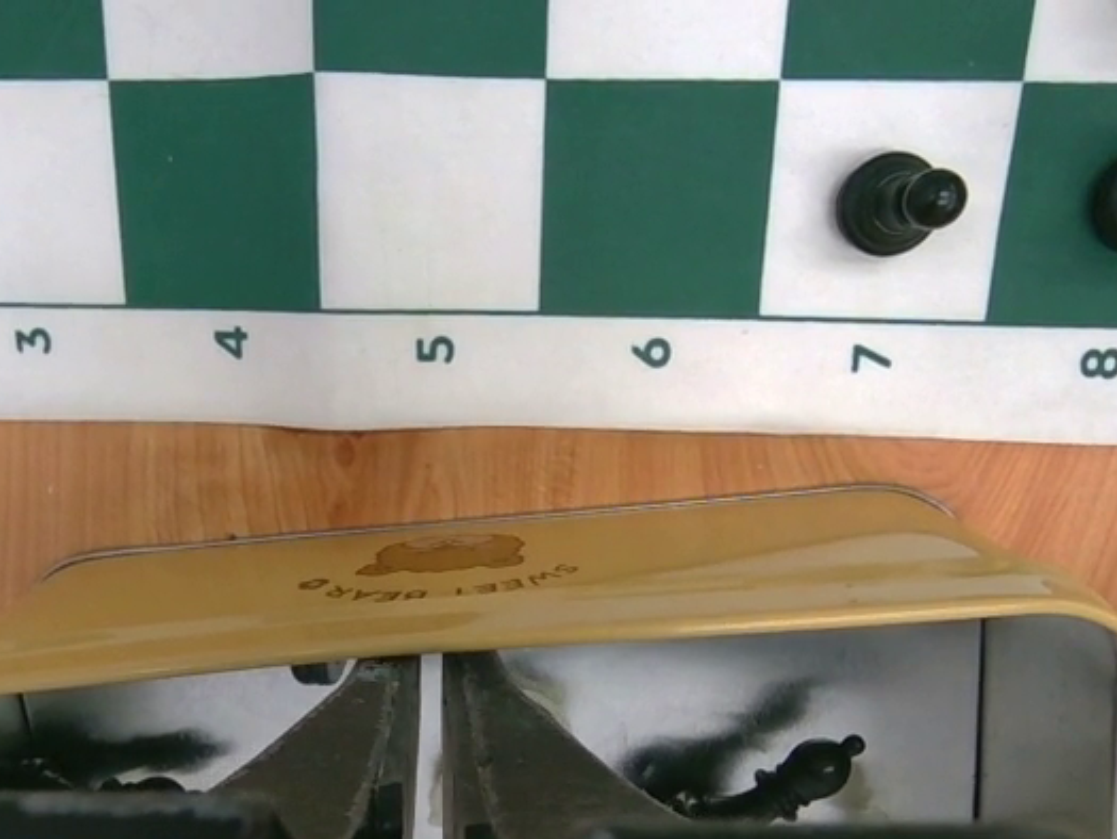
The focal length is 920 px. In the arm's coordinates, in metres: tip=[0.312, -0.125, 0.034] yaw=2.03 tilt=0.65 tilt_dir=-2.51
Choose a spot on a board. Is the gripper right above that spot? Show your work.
Board: pixel (347, 214)
Where the gripper would land: (450, 581)
Gap right in the picture ≈ -0.018 m
Gap up in the picture ≈ 0.065 m
Picture right, in the arm's axes = (cos(yaw), sin(yaw)) = (cos(2.03), sin(2.03)) = (-0.443, 0.896)
Picture up, in the arm's axes = (-sin(yaw), cos(yaw)) = (-0.896, -0.443)
Move = gap right × picture right + gap up × picture up = -0.018 × (-0.443, 0.896) + 0.065 × (-0.896, -0.443) = (-0.050, -0.045) m
Goal = tip + move = (0.312, -0.125) + (-0.050, -0.045) = (0.262, -0.170) m
Length of the move = √((-0.050)² + (-0.045)²) = 0.067 m
Lined up (within 0.02 m)? 0.067 ≥ 0.02, so no
